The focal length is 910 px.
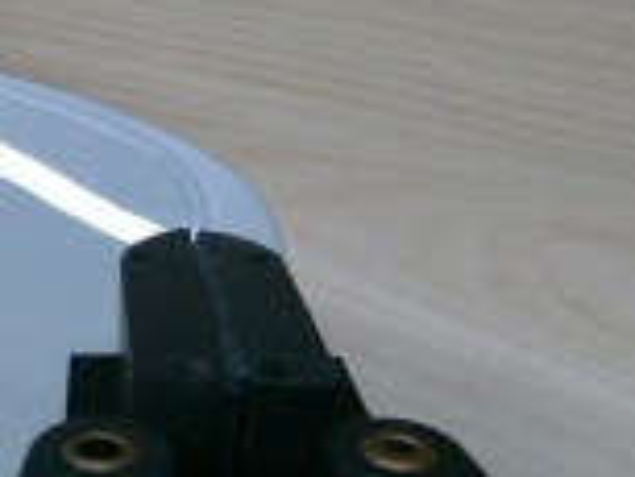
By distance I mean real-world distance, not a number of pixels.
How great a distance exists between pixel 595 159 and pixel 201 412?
22.1cm

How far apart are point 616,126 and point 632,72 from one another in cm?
2.2

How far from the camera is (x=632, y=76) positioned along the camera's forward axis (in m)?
0.296

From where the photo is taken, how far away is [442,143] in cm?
28.7

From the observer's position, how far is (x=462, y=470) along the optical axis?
0.240ft

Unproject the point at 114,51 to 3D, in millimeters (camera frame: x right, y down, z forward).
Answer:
(-75, -69, 326)

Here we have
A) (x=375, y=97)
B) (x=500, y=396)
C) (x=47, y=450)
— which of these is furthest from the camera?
(x=375, y=97)

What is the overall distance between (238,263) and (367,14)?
233 mm

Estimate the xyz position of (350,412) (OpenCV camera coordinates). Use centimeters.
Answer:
(0.3, 1.5, 8.2)

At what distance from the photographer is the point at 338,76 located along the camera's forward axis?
30.7cm

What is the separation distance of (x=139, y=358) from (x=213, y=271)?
0.024m

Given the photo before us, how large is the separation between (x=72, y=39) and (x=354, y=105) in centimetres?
11.3

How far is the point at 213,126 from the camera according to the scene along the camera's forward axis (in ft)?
0.979

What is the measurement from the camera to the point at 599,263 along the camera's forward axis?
25.7cm

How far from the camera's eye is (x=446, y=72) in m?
0.304

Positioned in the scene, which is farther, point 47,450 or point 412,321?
point 412,321

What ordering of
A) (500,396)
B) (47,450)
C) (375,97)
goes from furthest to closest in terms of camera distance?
1. (375,97)
2. (500,396)
3. (47,450)

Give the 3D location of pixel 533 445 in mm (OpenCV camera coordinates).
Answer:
(49, 49, 228)

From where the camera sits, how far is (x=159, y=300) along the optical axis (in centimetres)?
9.2

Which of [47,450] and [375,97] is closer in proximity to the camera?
[47,450]

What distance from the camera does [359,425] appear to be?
0.256 feet

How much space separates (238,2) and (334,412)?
27.7 centimetres
